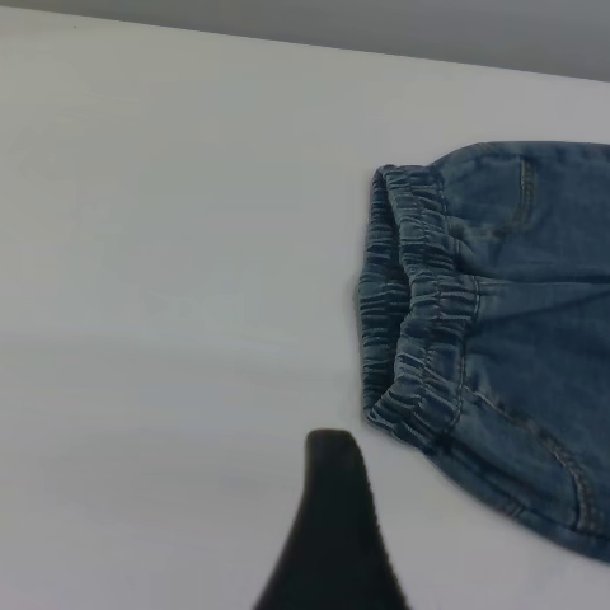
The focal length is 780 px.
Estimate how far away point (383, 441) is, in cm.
49.1
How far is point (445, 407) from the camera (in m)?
0.495
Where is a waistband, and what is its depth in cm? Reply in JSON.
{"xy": [411, 319], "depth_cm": 53.8}
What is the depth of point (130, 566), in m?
0.435
